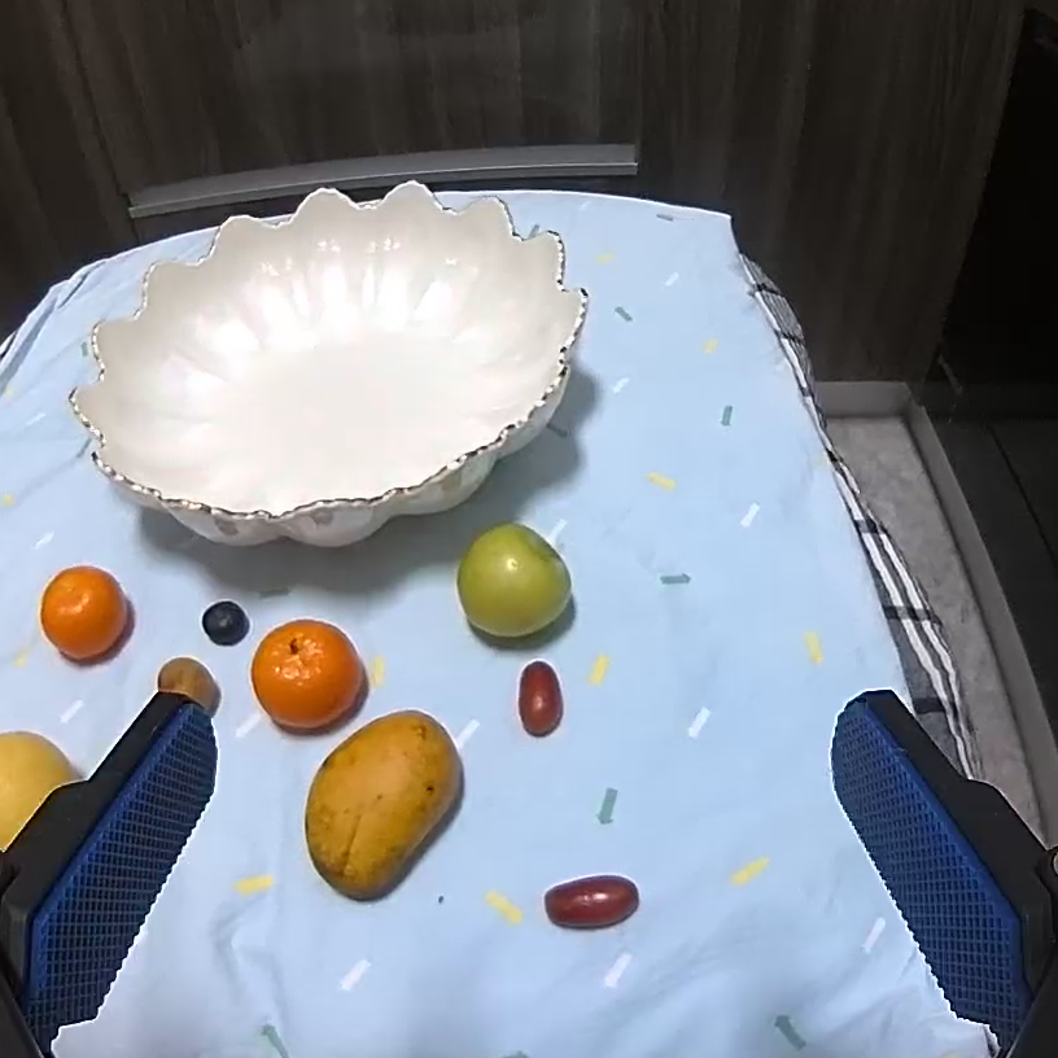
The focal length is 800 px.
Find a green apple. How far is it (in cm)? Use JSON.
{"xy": [514, 581], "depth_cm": 32.6}
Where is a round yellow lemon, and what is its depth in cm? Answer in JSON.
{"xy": [17, 768], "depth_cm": 25.7}
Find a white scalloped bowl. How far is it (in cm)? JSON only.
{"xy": [341, 370], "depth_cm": 47.6}
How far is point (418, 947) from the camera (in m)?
0.257
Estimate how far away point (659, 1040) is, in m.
0.224
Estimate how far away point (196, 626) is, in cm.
36.1
